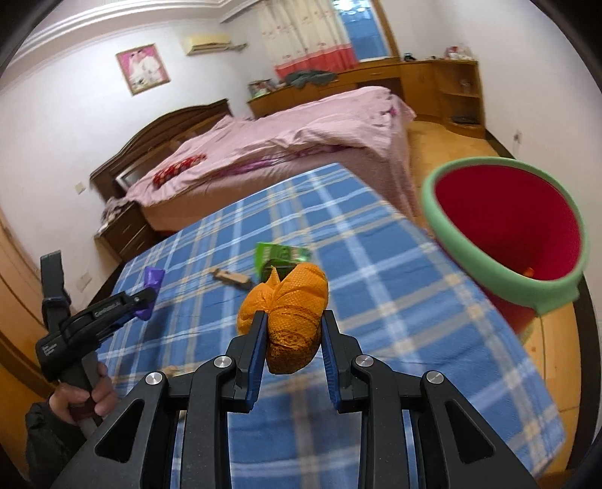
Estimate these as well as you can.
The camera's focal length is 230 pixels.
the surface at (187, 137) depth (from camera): 215.6cm.
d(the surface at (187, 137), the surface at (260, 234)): 252.8cm.
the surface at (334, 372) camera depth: 7.3cm.
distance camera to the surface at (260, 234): 33.5cm.
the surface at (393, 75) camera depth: 199.1cm.
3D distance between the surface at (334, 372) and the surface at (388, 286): 14.1cm.
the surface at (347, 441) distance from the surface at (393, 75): 320.1cm.
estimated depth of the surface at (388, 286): 19.4cm.
